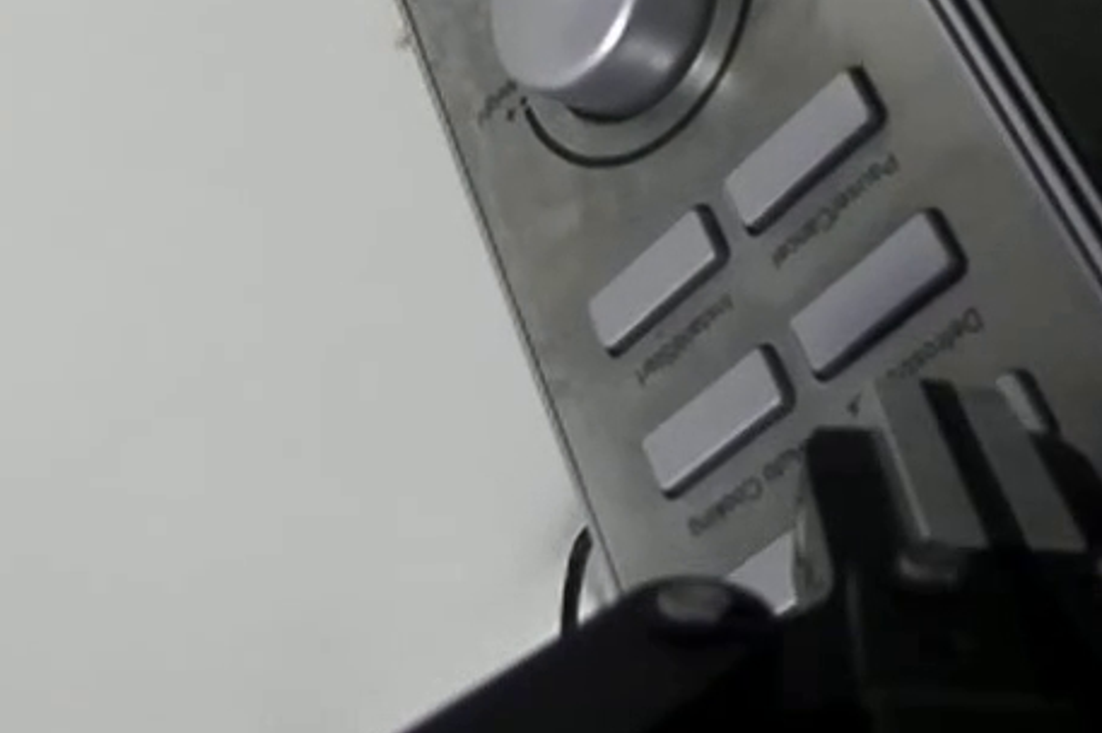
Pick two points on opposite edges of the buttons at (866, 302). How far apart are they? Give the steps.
Real span ≈ 2.2 cm
Edge pixels: (806, 351), (949, 236)
Span in the image = √((949 − 806)² + (351 − 236)²) = 184 px
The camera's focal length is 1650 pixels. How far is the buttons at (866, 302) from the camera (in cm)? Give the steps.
Depth = focal length × real span ÷ span in the image = 1650 × 2.2 ÷ 184 = 19.7 cm
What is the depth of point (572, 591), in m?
0.629
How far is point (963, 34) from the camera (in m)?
0.187
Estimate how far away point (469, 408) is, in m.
0.490
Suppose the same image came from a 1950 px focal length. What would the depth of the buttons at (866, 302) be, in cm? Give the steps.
Depth = focal length × real span ÷ span in the image = 1950 × 2.2 ÷ 184 = 23.3 cm
